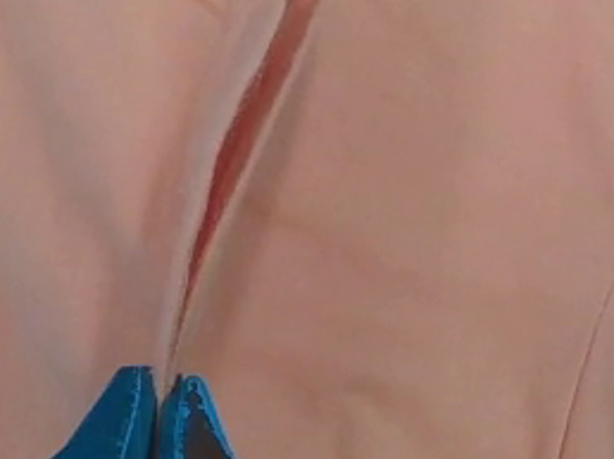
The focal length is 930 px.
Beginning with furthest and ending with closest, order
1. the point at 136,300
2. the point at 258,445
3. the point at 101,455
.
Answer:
1. the point at 258,445
2. the point at 136,300
3. the point at 101,455

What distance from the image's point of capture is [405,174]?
0.922 ft

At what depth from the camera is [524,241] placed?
0.287m

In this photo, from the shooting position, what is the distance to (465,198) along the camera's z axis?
28.4 cm

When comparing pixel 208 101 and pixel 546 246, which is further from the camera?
pixel 546 246

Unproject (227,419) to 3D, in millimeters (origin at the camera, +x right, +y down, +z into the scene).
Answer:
(-23, 55, 268)

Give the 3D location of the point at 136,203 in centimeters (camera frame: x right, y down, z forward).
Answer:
(-4.5, -0.7, 24.4)

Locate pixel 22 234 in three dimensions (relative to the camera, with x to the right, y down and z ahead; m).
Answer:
(-0.078, 0.001, 0.247)

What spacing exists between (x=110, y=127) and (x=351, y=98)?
0.074 m

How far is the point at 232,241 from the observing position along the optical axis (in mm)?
270

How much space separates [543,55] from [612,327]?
0.278ft

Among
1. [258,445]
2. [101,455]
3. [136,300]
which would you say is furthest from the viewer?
[258,445]

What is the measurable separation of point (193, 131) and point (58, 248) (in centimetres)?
4.8

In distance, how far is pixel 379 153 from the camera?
0.280 m

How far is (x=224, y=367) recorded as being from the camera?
269mm

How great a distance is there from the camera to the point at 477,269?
284 millimetres

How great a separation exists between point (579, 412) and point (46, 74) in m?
0.185

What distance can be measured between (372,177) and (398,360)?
5.5 cm

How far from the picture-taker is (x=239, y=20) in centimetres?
25.9

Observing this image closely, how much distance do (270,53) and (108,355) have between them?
0.320ft

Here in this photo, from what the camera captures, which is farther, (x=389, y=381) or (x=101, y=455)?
(x=389, y=381)

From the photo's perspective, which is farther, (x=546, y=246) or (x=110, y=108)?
(x=546, y=246)

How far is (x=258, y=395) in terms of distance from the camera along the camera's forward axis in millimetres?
270
